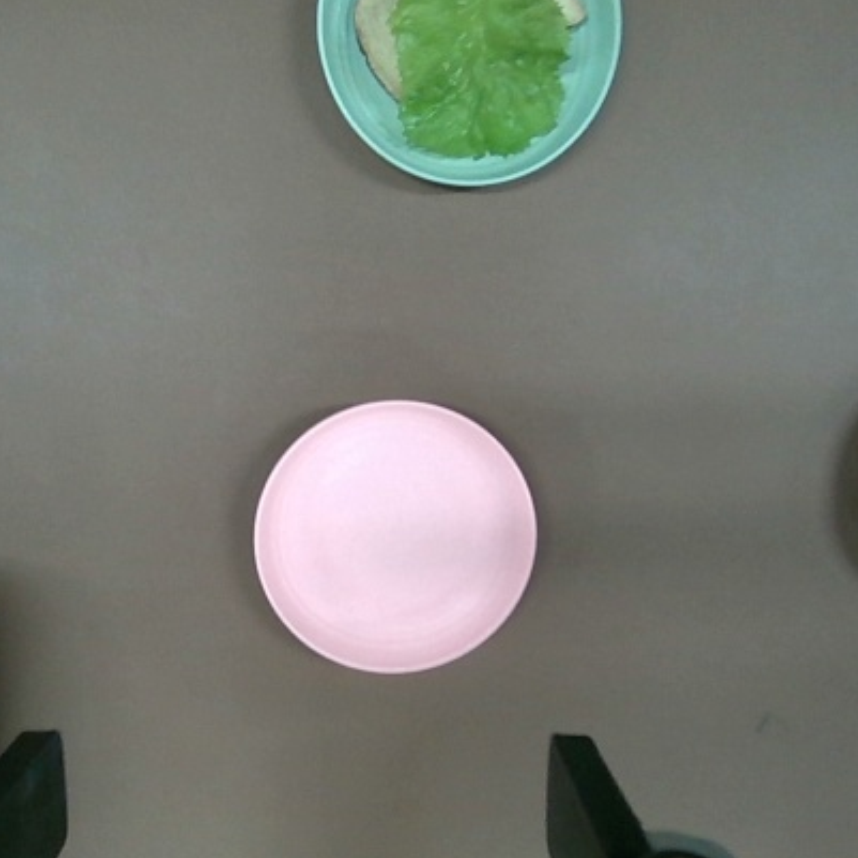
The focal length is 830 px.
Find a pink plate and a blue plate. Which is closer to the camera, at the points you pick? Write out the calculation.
Pink plate: pixel (396, 516), depth ≈ 60.2 cm
Blue plate: pixel (366, 108), depth ≈ 54.5 cm
Compare the depths: 54.5 < 60.2
Closer: blue plate
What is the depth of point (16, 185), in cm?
55.2
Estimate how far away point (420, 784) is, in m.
0.641
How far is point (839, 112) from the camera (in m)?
0.579
